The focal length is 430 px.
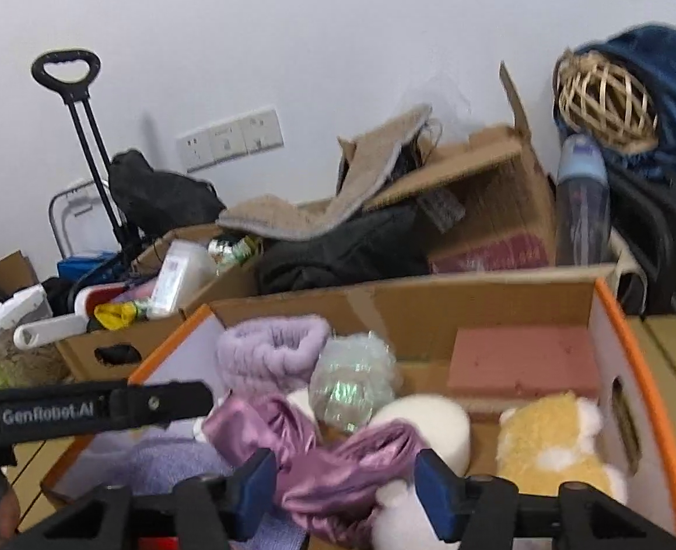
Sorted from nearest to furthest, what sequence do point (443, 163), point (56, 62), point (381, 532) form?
1. point (381, 532)
2. point (443, 163)
3. point (56, 62)

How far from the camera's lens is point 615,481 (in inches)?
5.32

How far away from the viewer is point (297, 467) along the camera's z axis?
0.611 feet

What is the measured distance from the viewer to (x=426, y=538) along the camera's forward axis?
0.140 metres

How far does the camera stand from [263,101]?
87.6cm

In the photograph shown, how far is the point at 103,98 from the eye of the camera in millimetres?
925

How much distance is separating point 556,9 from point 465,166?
564 millimetres

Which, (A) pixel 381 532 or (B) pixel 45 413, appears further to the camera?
(A) pixel 381 532

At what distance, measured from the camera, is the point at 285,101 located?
86.8cm

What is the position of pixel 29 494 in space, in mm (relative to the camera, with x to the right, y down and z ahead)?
(-284, 181, 282)

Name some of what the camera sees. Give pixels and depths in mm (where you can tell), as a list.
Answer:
- white plush (404, 542)
- yellow plush (550, 448): 164 mm

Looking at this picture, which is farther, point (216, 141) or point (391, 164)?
point (216, 141)

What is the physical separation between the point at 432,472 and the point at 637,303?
0.357 m

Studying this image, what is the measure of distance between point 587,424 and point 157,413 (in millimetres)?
192

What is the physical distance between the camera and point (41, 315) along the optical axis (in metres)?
0.462

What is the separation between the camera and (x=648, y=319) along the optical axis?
31.4cm

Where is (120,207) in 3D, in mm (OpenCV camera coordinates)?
(-422, -147, 773)

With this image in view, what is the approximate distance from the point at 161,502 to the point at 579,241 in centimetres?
47.8
